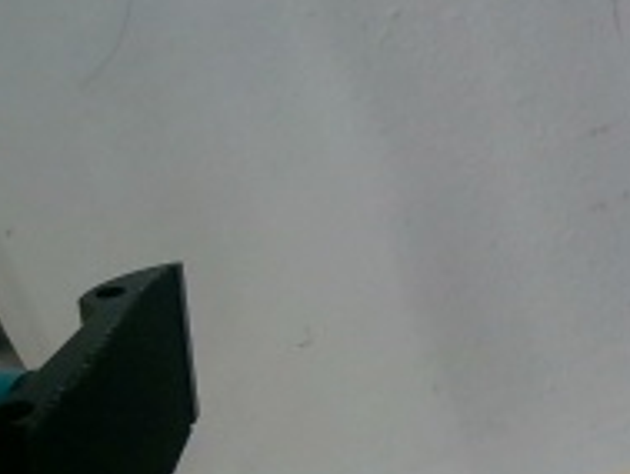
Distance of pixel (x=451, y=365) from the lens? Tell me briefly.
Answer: Approximately 10.7 inches.
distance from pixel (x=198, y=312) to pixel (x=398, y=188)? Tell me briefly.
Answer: 3.3 inches
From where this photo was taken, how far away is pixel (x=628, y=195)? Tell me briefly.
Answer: Looks like 9.8 inches.
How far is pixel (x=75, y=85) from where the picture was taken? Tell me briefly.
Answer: Estimated at 9.6 inches.
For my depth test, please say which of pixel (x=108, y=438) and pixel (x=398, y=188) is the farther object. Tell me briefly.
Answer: The farther one is pixel (x=398, y=188).
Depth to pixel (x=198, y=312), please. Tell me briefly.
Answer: Looks like 10.5 inches.
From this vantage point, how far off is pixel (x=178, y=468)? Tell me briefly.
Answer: The depth is 11.3 inches.
